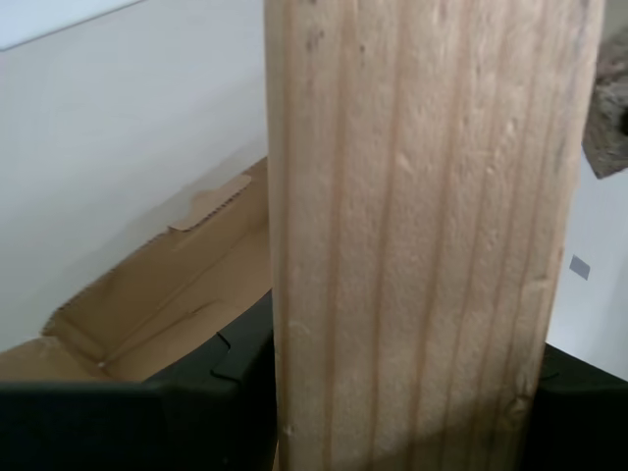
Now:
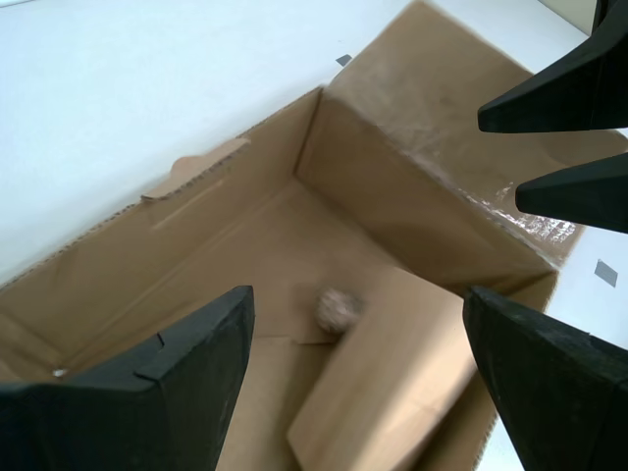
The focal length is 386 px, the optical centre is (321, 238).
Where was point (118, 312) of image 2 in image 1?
[147, 315]
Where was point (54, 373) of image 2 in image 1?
[99, 364]
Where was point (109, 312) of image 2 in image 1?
[140, 315]
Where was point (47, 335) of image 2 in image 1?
[96, 336]
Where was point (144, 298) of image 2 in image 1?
[168, 302]
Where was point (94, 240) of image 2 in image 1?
[134, 264]
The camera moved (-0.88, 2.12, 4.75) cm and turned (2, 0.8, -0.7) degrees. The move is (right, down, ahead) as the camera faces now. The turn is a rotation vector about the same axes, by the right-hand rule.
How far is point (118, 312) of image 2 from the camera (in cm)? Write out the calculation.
Match in image 1: (147, 315)
Lens distortion: small
Without the rotation = (147, 315) rotated by (-2, -0.8, 0.7) degrees = (138, 327)
Disparity in x = 138 − 118 = 20 px
Pixels from centre = 138 − 321 = -183 px
Depth = (focal length × move right − pixels from centre × move ahead) / disparity = (386 × (-0.88) − (-183) × 4.75) / 20 = (-339.68 − (-869.25)) / 20 = 529.57 / 20 = 26.5 cm
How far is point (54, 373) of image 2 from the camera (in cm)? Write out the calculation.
Match in image 1: (99, 364)
Lens distortion: small
Without the rotation = (99, 364) rotated by (-2, -0.8, 0.7) degrees = (87, 377)
Disparity in x = 87 − 54 = 33 px
Pixels from centre = 87 − 321 = -234 px
Depth = (focal length × move right − pixels from centre × move ahead) / disparity = (386 × (-0.88) − (-234) × 4.75) / 33 = (-339.68 − (-1111.5)) / 33 = 771.82 / 33 = 23.4 cm
